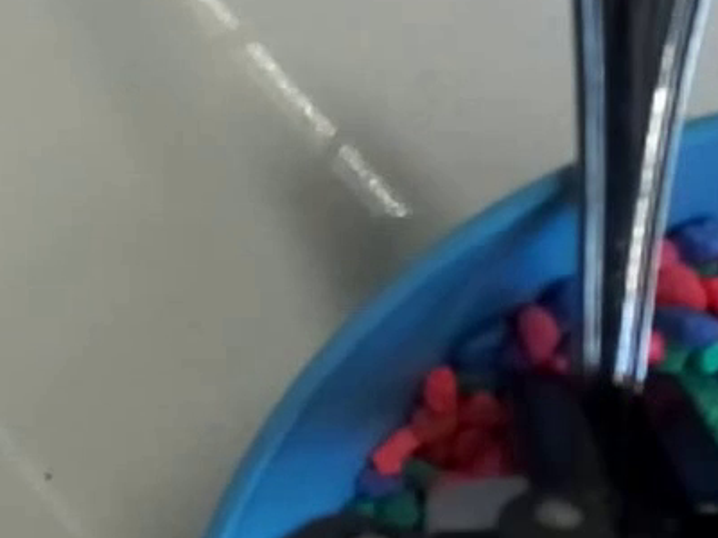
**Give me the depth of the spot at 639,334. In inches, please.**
5.9 in.

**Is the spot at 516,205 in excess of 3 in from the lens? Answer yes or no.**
Yes.

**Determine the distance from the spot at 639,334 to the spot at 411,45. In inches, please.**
3.5 in.

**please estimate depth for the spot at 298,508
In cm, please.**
17.1 cm.

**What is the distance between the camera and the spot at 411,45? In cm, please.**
22.4 cm.

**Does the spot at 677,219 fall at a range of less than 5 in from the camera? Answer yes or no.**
No.

